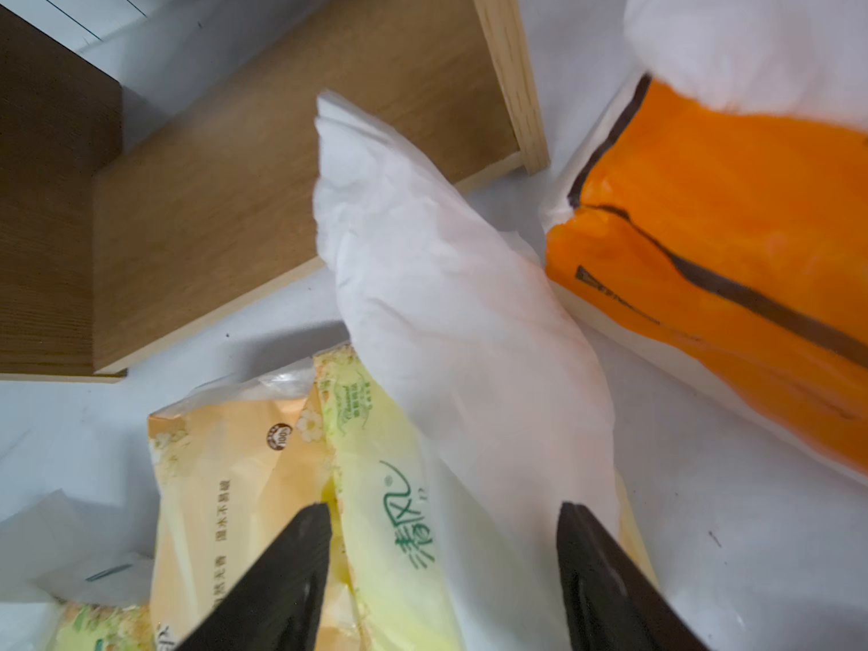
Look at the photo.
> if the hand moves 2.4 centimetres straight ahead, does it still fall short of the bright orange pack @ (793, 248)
no
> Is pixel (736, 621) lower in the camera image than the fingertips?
yes
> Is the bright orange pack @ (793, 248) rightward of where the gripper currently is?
yes
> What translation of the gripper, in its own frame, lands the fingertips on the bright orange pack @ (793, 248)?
right 6.9 centimetres / up 6.3 centimetres / forward 1.3 centimetres
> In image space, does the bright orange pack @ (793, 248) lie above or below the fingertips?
above
